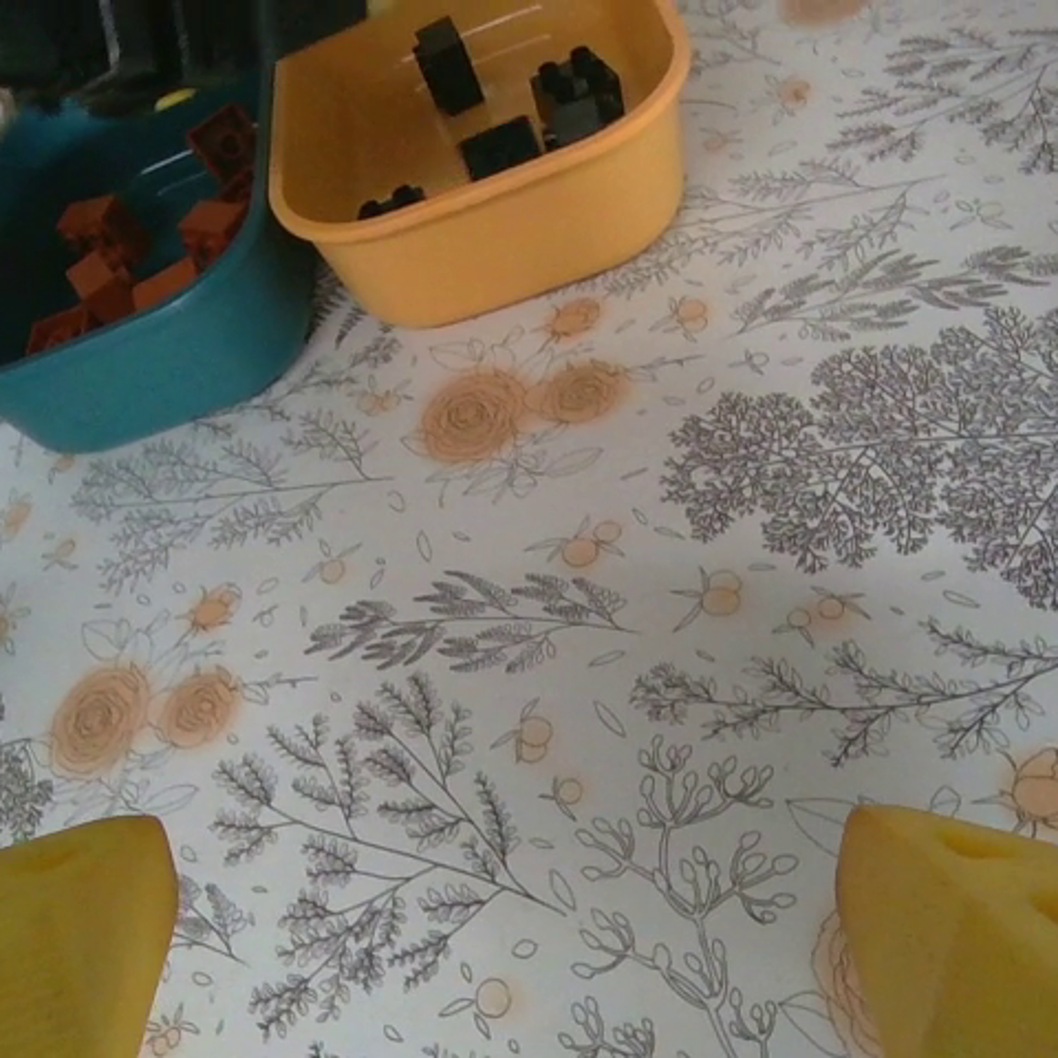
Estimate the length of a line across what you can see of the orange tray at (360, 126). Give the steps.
Actual size ≈ 16.0 cm
Edge pixels: (272, 163), (682, 163)
Size in pixels = 682 - 272 = 410 px
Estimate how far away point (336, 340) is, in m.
0.375
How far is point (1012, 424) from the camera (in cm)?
25.4
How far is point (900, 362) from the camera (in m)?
0.277
